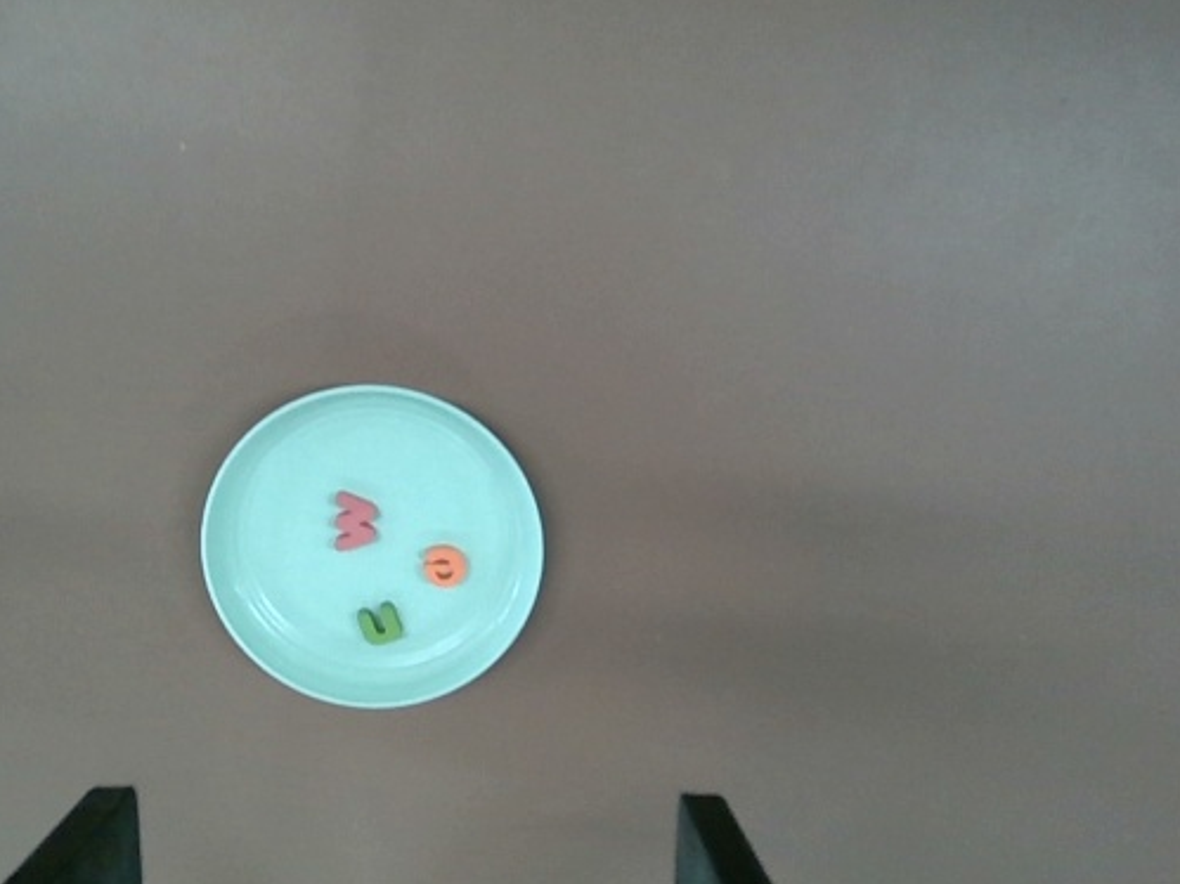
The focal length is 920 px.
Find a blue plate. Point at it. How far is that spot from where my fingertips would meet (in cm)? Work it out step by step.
Where the fingertips would meet: at (416, 814), depth ~ 16.4 cm
Blue plate: at (372, 537), depth ~ 54.8 cm
Ahead = object depth - fingertip depth = 54.8 - 16.4 = 38.4 cm
Right of the fingertips ~ -5.1 cm
Down from the fingertips ~ -2.6 cm
Straight-line distance = sqrt(ahead**2 + right**2 + down**2) = sqrt(38.4**2 + (-5.1)**2 + (-2.6)**2) = 38.8 cm
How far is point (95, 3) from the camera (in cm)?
47.9
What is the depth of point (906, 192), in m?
0.504
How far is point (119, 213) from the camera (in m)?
0.507
